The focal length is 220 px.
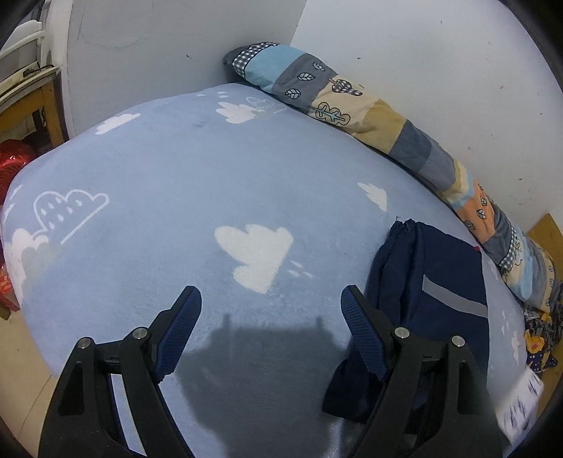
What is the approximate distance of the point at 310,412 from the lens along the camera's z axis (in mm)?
151

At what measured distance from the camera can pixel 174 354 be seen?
0.238 feet

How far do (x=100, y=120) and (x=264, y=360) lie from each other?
1.800 ft

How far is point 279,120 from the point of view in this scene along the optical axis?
19.75 inches

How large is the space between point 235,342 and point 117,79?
0.556 metres

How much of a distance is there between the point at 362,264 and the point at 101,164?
42.1 centimetres

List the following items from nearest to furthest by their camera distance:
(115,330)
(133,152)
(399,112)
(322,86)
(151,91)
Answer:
(115,330) → (133,152) → (151,91) → (322,86) → (399,112)

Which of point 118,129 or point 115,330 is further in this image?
point 118,129

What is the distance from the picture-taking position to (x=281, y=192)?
328 mm

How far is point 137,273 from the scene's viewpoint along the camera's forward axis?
18.5 cm

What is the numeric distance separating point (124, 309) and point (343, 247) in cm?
27.7

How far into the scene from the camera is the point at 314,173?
38.6 cm

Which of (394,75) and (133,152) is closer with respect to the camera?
(133,152)

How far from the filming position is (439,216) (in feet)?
1.538

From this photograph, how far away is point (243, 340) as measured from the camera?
184 millimetres

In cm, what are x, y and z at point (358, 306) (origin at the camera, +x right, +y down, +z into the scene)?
(4.0, 3.4, 9.1)

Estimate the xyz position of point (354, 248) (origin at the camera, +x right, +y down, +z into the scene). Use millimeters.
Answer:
(117, 24, 296)
